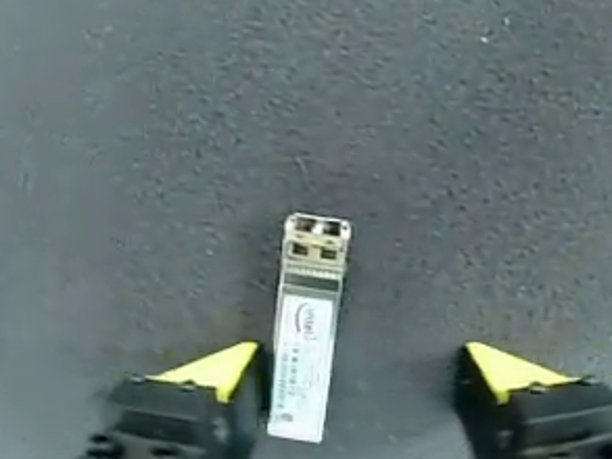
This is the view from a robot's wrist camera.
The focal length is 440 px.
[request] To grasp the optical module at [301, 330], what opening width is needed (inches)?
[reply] 0.5 in
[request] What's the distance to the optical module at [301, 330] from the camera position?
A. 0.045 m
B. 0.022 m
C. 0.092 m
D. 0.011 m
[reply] C. 0.092 m
